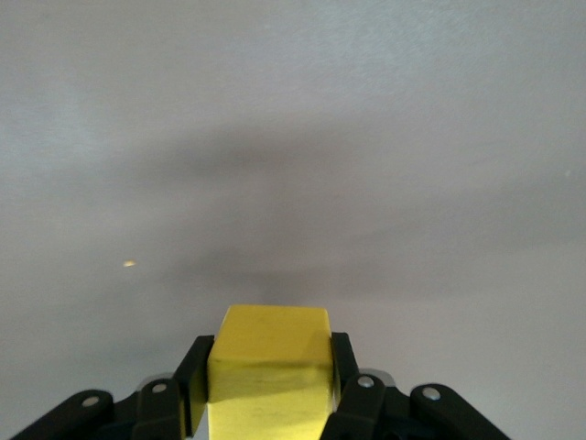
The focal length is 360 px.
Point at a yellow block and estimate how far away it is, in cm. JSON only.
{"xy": [269, 361], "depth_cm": 13.6}
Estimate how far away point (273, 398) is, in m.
0.14
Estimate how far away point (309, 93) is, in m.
0.23
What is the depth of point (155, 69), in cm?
22.5
